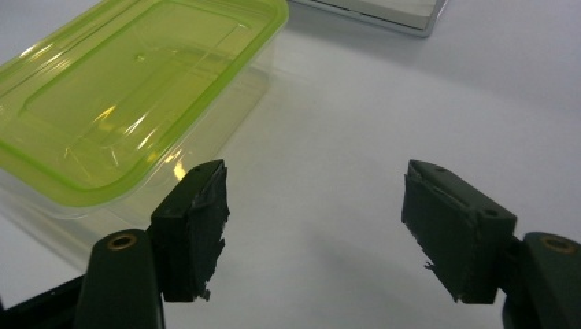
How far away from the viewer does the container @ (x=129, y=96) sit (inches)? About 8.0 in from the camera.
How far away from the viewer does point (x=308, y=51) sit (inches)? About 8.9 in from the camera.
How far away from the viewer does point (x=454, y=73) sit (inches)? About 8.2 in from the camera.
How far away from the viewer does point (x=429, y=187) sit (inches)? About 3.3 in from the camera.
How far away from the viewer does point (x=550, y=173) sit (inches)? About 6.5 in from the camera.
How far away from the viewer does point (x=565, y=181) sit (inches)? About 6.4 in from the camera.
